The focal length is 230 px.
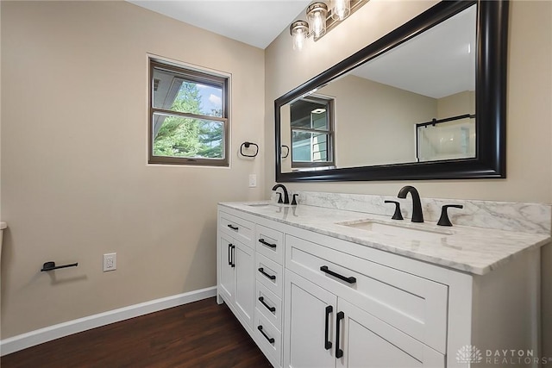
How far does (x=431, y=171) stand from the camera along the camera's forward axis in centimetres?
108

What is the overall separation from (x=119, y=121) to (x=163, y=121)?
1.11 ft

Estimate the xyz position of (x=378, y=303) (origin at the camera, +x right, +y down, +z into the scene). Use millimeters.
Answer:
(314, 368, 721)

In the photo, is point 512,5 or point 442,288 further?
point 512,5

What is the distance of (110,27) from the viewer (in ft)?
5.75

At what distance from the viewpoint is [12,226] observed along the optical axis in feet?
4.81

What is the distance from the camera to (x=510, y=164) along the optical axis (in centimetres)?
86

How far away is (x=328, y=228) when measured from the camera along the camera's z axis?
36.2 inches

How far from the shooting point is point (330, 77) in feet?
5.27

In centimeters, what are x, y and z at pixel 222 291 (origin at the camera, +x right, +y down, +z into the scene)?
(-44, 87, 191)

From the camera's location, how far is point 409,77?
48.0 inches

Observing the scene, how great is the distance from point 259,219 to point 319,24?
4.53 ft

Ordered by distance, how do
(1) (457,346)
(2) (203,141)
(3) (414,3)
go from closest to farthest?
(1) (457,346)
(3) (414,3)
(2) (203,141)

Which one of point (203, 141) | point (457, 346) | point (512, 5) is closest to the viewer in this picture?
point (457, 346)

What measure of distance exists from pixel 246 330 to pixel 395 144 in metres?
1.48

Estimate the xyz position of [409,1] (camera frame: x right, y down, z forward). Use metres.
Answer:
(0.66, -0.91, 1.17)

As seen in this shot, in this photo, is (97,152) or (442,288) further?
(97,152)

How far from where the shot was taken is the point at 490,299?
0.58 meters

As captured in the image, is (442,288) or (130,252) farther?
(130,252)

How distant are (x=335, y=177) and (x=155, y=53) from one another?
1.75 meters

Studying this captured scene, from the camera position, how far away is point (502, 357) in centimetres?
65

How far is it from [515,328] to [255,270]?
109 centimetres

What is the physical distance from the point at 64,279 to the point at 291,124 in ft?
6.60
